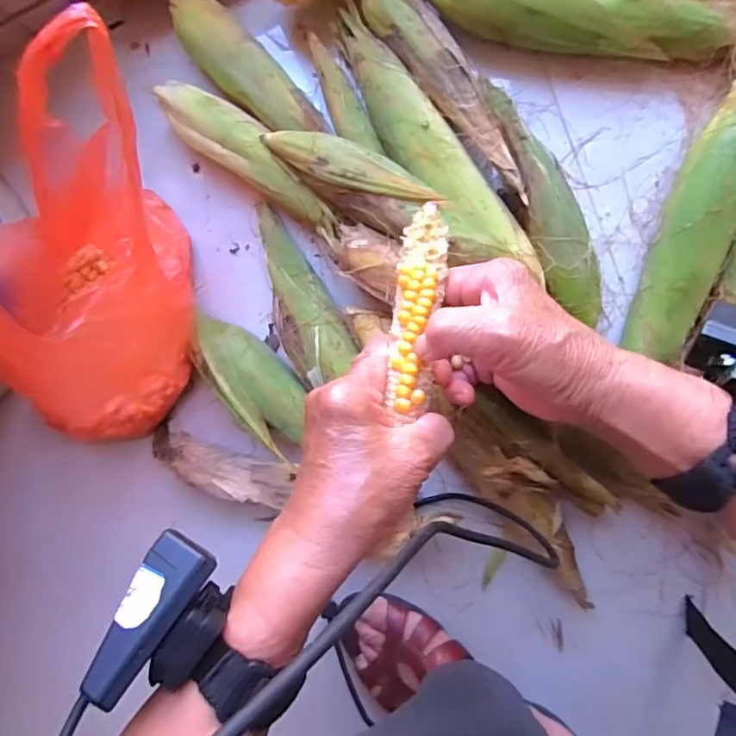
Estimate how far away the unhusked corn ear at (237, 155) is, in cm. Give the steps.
Opposite edges: (154, 94), (336, 217)
Real span ≈ 18.1 cm
Span in the image = √((336 − 154)² + (217 − 94)²) = 220 px
Focal length ≈ 530 px
Distance = focal length × real span ÷ span in the image = 530 × 18.1 ÷ 220 = 43.6 cm
